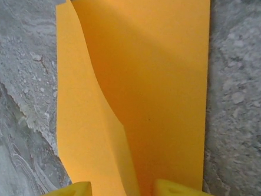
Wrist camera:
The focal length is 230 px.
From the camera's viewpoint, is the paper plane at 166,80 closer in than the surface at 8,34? yes
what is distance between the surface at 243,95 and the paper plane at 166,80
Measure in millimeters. I get 30 mm.
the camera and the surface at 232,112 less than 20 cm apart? yes
